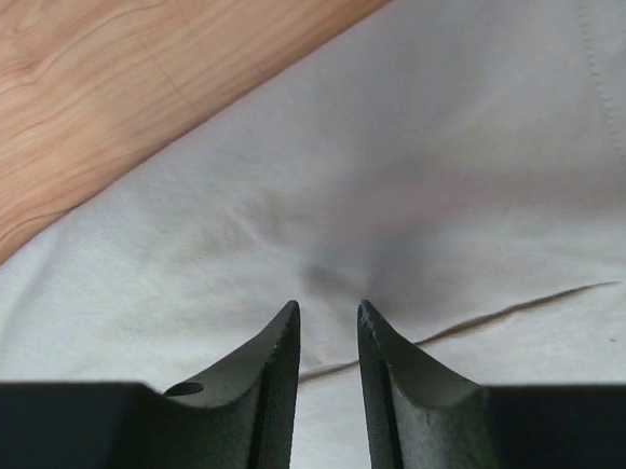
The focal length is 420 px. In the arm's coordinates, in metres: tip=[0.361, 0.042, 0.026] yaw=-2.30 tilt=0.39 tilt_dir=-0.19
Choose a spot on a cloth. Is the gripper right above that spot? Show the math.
Cloth: pixel (464, 166)
Going straight down, the gripper lands at: (333, 302)
Gap right in the picture ≈ 0.038 m
Gap up in the picture ≈ 0.054 m
Picture right, in the arm's axes = (cos(yaw), sin(yaw)) = (cos(-2.30), sin(-2.30)) = (-0.666, -0.746)
Picture up, in the arm's axes = (-sin(yaw), cos(yaw)) = (0.746, -0.666)
Move = gap right × picture right + gap up × picture up = 0.038 × (-0.666, -0.746) + 0.054 × (0.746, -0.666) = (0.015, -0.064) m
New position = tip + move = (0.361, 0.042) + (0.015, -0.064) = (0.376, -0.022) m
Length of the move = √(0.015² + (-0.064)²) = 0.066 m
Lined up (within 0.02 m)? 0.066 ≥ 0.02, so no
